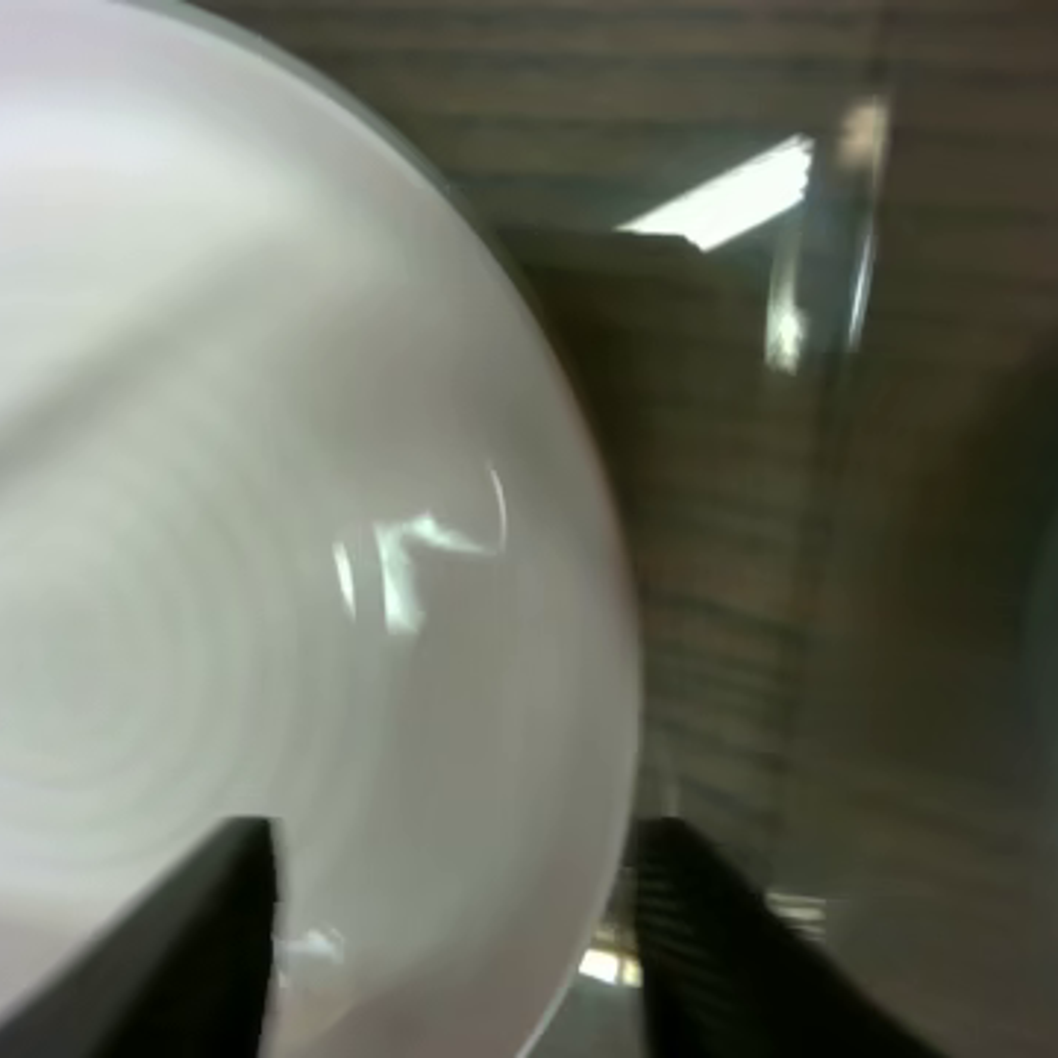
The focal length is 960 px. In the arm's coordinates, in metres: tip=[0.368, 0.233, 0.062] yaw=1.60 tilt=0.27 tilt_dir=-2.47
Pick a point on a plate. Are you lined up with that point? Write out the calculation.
Plate: at (69, 533)
Where the gripper would land: (503, 663)
Error right in the picture ≈ -0.072 m
Error up in the picture ≈ 0.019 m
Picture right, in the arm's axes = (cos(yaw), sin(yaw)) = (cos(1.60), sin(1.60)) = (-0.029, 1.000)
Picture up, in the arm's axes = (-sin(yaw), cos(yaw)) = (-1.000, -0.029)
Move = error right × picture right + error up × picture up = -0.072 × (-0.029, 1.000) + 0.019 × (-1.000, -0.029) = (-0.017, -0.073) m
New position = tip + move = (0.368, 0.233) + (-0.017, -0.073) = (0.351, 0.160) m
Length of the move = √((-0.017)² + (-0.073)²) = 0.075 m
Lined up (within 0.02 m)? 0.075 ≥ 0.02, so no
